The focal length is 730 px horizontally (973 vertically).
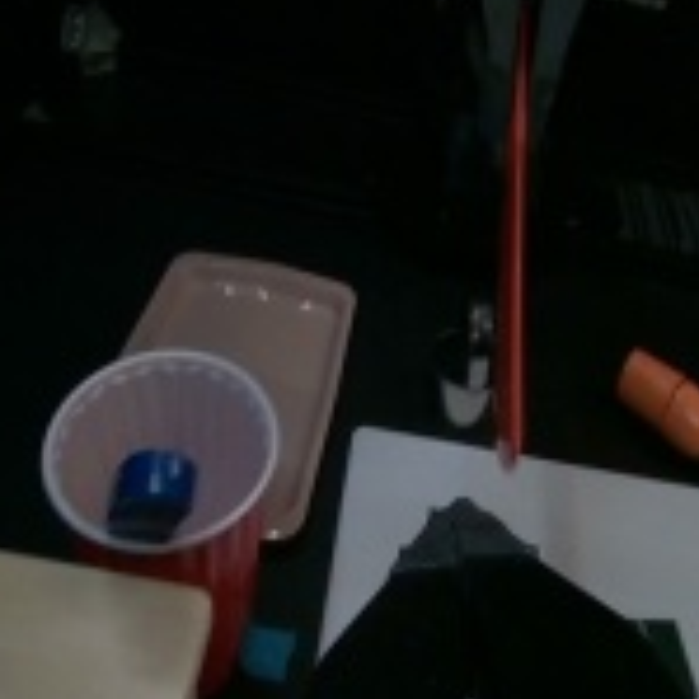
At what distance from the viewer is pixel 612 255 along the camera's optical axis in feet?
2.086

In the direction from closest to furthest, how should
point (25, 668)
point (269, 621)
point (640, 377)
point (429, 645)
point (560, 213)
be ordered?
point (429, 645)
point (25, 668)
point (269, 621)
point (640, 377)
point (560, 213)

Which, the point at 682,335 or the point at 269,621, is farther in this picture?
the point at 682,335

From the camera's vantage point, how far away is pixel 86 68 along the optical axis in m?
0.785

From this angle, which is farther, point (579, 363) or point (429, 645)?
point (579, 363)

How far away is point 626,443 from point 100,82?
1.929 feet

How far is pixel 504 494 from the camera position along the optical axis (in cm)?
46.4

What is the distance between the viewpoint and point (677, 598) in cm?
41.5

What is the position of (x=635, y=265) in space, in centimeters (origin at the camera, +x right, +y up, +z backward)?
(25.7, 5.8, -63.2)

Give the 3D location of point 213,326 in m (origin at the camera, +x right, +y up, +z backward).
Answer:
(-0.100, 0.012, -0.559)

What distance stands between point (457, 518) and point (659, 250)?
0.573 meters

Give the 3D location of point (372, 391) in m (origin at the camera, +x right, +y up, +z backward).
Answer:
(0.018, -0.023, -0.524)

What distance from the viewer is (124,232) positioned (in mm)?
631

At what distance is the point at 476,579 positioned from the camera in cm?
10.9

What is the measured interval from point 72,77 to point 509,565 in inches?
30.08

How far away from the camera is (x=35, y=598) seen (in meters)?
0.269

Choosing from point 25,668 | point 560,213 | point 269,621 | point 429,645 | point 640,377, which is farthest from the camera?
point 560,213

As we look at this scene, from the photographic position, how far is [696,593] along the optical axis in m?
0.418

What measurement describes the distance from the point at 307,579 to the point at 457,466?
0.121m

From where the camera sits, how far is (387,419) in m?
0.506

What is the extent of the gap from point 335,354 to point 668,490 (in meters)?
0.246

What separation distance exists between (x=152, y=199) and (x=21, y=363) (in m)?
0.185
